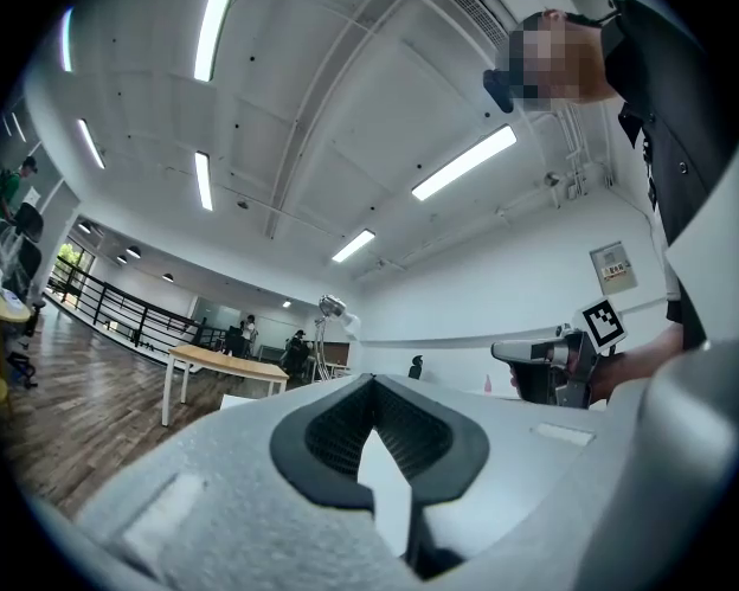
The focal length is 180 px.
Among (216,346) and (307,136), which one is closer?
(307,136)

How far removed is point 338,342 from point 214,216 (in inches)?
182.95

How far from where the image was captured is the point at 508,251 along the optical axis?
6.767ft

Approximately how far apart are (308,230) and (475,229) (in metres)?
3.135

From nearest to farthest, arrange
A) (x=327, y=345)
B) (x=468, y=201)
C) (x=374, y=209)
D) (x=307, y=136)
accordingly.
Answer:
(x=307, y=136), (x=468, y=201), (x=374, y=209), (x=327, y=345)

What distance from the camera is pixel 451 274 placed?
2.802 metres

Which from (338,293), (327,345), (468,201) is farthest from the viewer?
(327,345)

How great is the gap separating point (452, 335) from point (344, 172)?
2.889 meters

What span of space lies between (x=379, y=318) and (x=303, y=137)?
3602mm

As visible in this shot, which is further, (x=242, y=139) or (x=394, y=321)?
(x=394, y=321)

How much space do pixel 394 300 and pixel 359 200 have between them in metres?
2.121

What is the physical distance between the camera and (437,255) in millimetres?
3144

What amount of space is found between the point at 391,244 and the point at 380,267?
0.500m

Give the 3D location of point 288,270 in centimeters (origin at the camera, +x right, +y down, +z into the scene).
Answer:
(-189.4, -57.1, 391.3)

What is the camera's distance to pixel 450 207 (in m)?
2.379

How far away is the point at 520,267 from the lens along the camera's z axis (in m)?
1.893

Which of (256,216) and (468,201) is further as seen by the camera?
(256,216)

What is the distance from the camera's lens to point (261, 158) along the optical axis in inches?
80.74

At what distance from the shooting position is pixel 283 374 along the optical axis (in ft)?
5.593

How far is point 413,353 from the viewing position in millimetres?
3114

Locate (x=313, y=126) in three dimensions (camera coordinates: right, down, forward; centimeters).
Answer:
(-64.3, -192.3, 148.4)

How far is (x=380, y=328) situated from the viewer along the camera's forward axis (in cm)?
392.6

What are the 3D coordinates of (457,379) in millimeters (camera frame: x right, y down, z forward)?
(1273, 1231, 2315)
